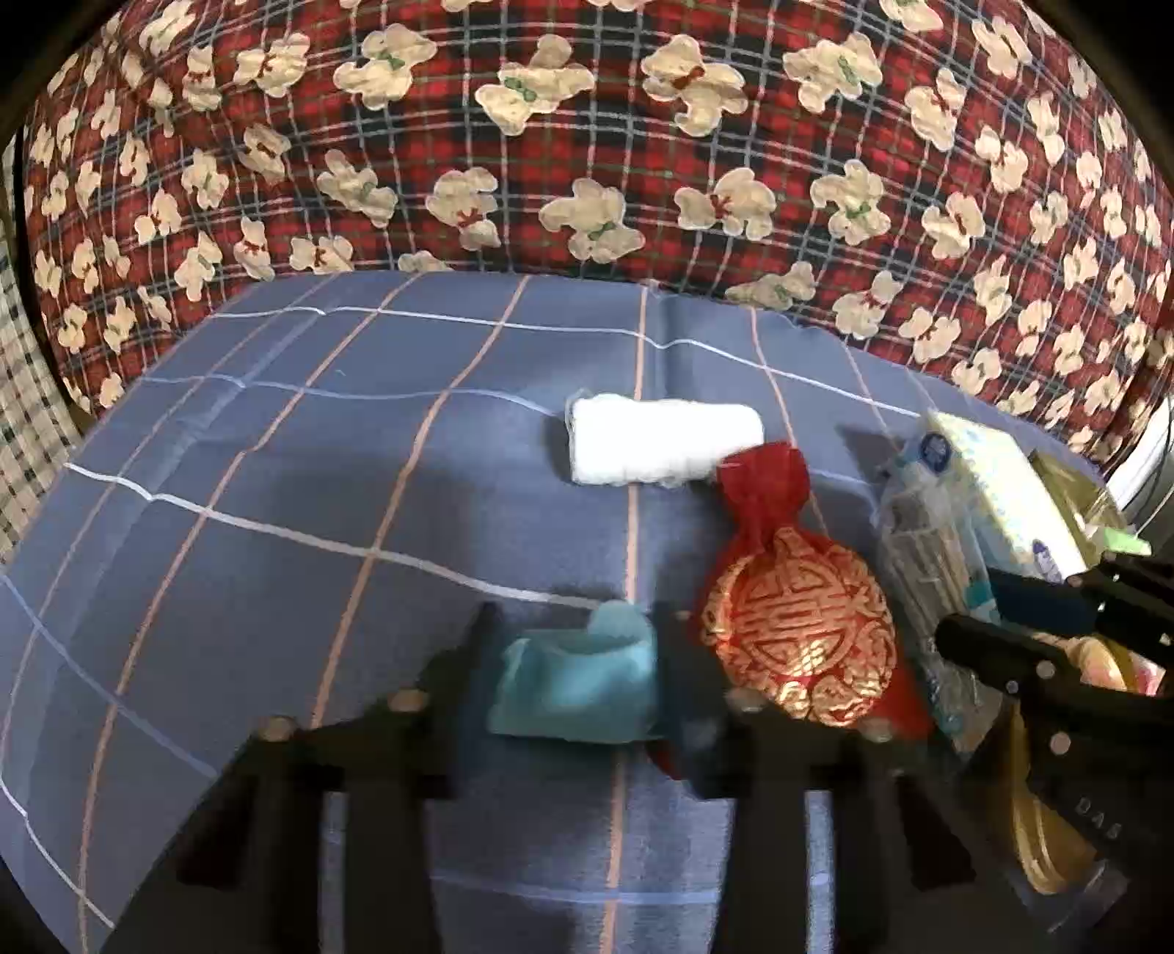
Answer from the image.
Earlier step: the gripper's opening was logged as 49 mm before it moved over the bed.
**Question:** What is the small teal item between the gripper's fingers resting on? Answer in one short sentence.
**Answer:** It is resting on the blue cloth with the white and orange lines.

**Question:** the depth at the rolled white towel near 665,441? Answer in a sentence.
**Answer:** It's 16.6 centimeters away.

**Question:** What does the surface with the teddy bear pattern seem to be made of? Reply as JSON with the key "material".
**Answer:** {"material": "fabric"}

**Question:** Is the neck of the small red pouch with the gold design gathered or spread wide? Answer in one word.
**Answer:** Gathered

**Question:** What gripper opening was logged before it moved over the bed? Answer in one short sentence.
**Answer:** The gripper's opening was logged as 49 mm.

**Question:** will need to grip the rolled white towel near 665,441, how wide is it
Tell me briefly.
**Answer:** Around 3.5 centimeters across.

